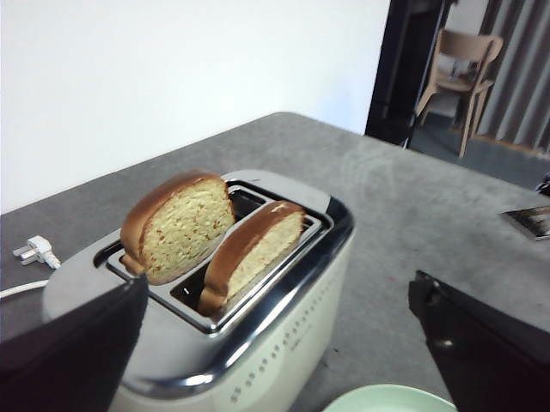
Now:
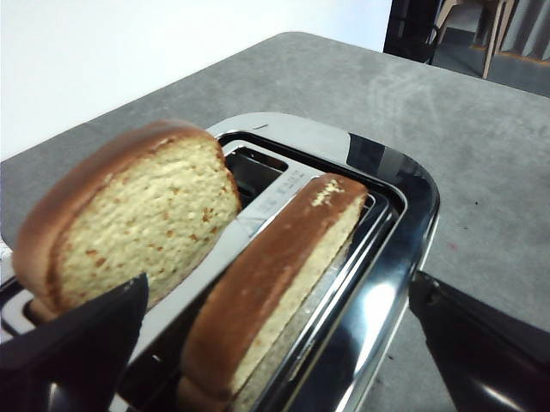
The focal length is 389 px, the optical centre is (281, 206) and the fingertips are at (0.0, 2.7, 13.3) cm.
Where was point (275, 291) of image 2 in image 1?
[250, 243]
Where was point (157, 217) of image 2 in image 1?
[190, 220]
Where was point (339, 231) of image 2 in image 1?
[286, 230]
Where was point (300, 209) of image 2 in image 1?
[265, 213]
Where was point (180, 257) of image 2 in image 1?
[198, 247]
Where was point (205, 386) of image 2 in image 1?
[216, 285]
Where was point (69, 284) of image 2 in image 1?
[147, 246]
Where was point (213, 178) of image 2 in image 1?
[221, 203]
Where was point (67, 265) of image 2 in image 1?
[148, 235]
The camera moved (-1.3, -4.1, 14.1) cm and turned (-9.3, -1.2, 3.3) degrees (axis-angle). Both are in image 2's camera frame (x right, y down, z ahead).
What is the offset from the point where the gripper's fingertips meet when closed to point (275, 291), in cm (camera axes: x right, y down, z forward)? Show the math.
In image 1: (250, 243)
Lens distortion: small
With the camera's turn undone = (250, 243) rotated by (9.3, 1.2, -3.3) degrees = (259, 181)
Shift in y = 181 - 291 = -110 px
Pixels from centre = 181 - 206 = -25 px
Depth = (focal length * move down - pixels from centre * move ahead) / shift = (389 * (-4.1) - (-25) * 14.1) / (-110) = (-1594.9 - (-352.5)) / (-110) = -1242.4 / (-110) = 11.3 cm
Right of the camera = (x - centre x) * depth / focal length = (275 - 281) * 11.3 / 389 = -0.2 cm
Down from the camera = (y - centre y) * depth / focal length = (291 - 206) * 11.3 / 389 = 2.5 cm
From the fingertips = (right, down, depth) - fingertips = (-0.2, 2.5, 11.3) - (0.0, 2.7, 13.3) = (-0.2, -0.2, -2.0) cm
Would the fingertips close on that exact spot? yes
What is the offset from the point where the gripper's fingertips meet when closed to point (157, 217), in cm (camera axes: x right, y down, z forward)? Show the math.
In image 1: (190, 220)
Lens distortion: small
With the camera's turn undone = (190, 220) rotated by (9.3, 1.2, -3.3) degrees = (197, 162)
Shift in y = 162 - 217 = -55 px
Pixels from centre = 162 - 206 = -44 px
Depth = (focal length * move down - pixels from centre * move ahead) / shift = (389 * (-4.1) - (-44) * 14.1) / (-55) = (-1594.9 - (-620.4)) / (-55) = -974.5 / (-55) = 17.7 cm
Right of the camera = (x - centre x) * depth / focal length = (157 - 281) * 17.7 / 389 = -5.6 cm
Down from the camera = (y - centre y) * depth / focal length = (217 - 206) * 17.7 / 389 = 0.5 cm
From the fingertips = (right, down, depth) - fingertips = (-5.6, 0.5, 17.7) - (0.0, 2.7, 13.3) = (-5.6, -2.2, 4.4) cm
Would the fingertips close on that exact spot? no
